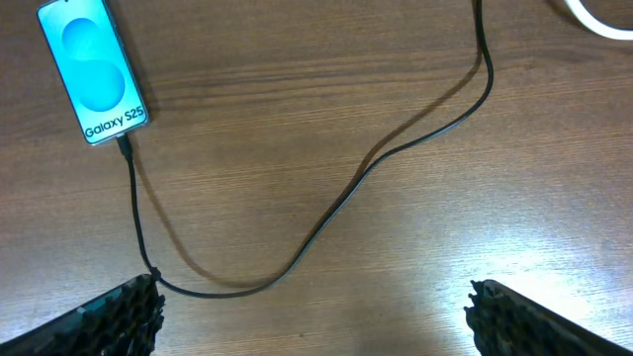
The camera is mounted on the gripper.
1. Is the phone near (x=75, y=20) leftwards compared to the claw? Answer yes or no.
Yes.
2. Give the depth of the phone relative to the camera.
12.5 inches.
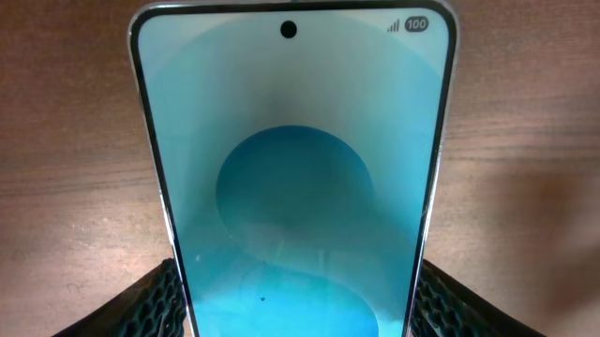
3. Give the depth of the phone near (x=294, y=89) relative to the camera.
2.7 inches.
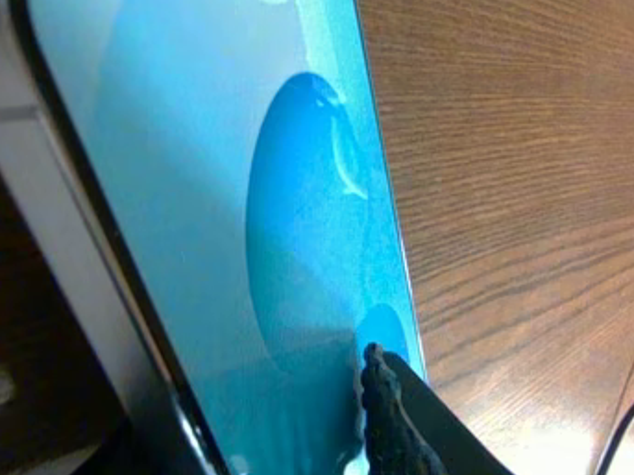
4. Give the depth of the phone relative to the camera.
2.3 inches.
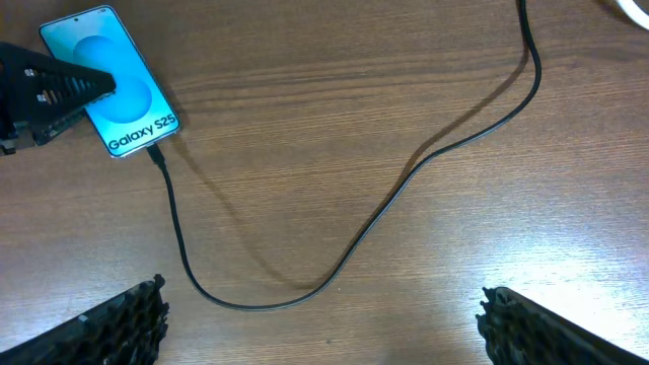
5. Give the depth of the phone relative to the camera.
12.3 inches.
